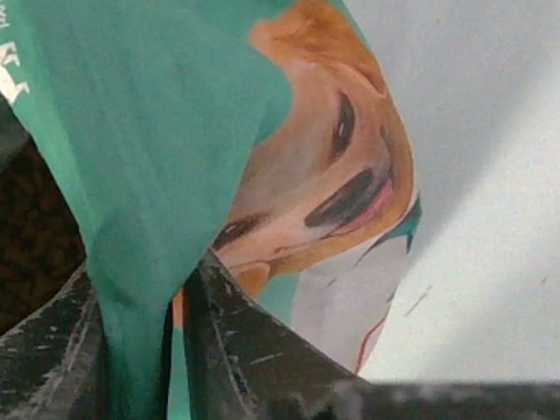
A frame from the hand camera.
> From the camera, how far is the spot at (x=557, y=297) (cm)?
Close to 50.3 centimeters.
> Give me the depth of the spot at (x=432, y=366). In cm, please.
I'd say 48.8 centimeters.
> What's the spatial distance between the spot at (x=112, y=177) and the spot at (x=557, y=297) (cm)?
About 45.1 centimeters.
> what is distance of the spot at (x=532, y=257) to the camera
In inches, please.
Roughly 19.6 inches.
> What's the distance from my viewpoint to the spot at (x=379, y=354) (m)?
0.481 meters or so.
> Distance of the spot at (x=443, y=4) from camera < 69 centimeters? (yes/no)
Yes
